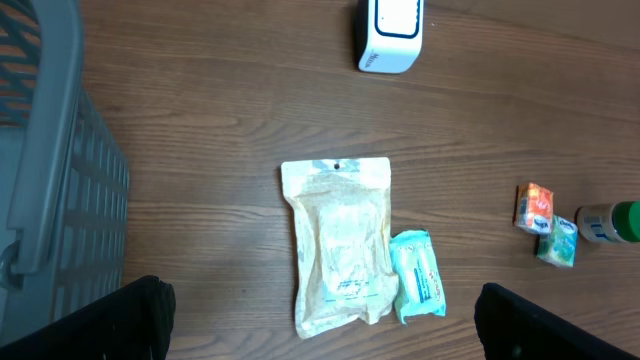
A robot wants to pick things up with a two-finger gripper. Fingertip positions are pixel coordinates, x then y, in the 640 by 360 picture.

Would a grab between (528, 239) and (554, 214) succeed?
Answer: Yes

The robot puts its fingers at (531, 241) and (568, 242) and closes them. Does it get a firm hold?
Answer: Yes

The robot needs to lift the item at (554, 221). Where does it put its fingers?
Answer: [[530, 249], [555, 214]]

